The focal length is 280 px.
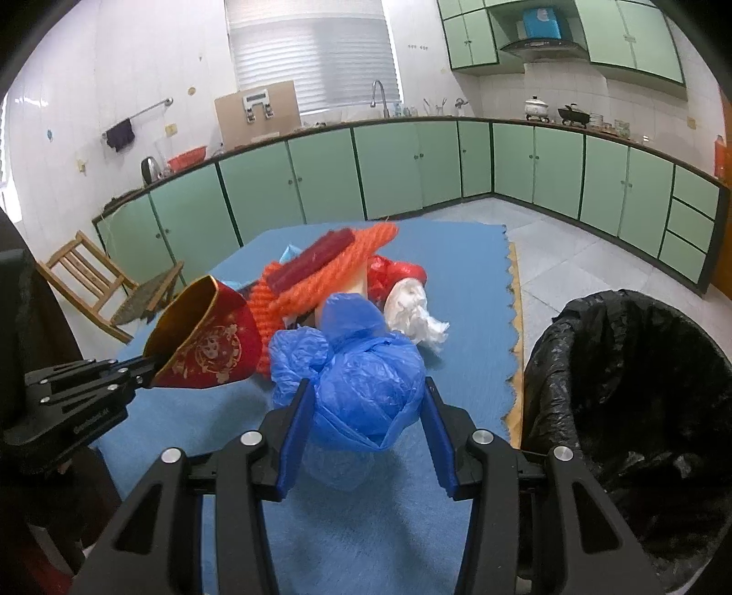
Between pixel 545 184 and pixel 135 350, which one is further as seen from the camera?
pixel 545 184

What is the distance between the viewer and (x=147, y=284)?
0.921 metres

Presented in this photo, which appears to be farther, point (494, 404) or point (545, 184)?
point (545, 184)

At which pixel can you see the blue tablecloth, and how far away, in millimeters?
(462, 275), 351 millimeters

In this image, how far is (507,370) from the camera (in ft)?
0.725

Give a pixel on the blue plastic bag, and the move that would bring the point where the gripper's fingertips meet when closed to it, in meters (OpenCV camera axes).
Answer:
[362,380], offset (-0.003, -0.007, -0.012)

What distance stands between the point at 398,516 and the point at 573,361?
0.221 meters

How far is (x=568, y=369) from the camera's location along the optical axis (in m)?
0.186

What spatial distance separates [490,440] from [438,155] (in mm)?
2271

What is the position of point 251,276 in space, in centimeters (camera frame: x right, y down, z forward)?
(-19.8, -6.1, 45.6)

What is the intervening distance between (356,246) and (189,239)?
1.634m

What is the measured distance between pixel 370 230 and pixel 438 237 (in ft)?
0.776

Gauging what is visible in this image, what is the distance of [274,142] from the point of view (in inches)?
54.91

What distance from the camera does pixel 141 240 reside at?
4.118ft

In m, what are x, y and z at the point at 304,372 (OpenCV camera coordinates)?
(-0.029, 0.028, 0.126)

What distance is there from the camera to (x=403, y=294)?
0.272 m

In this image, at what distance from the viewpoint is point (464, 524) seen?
13.4 cm

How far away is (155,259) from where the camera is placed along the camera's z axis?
135.7 cm

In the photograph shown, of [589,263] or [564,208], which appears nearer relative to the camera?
[589,263]

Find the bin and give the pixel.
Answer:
(641, 412)

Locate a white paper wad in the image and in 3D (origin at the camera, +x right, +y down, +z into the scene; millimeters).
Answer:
[412, 311], at (42, 0, 251)
